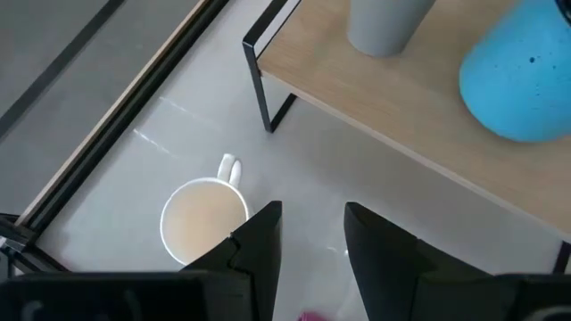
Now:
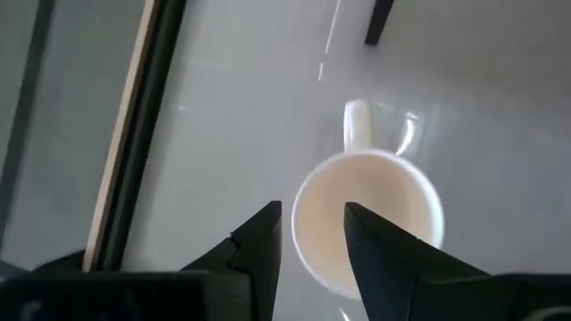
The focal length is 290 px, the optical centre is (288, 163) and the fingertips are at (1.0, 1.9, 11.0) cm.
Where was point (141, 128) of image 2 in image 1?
[106, 138]
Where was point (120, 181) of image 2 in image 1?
[70, 174]
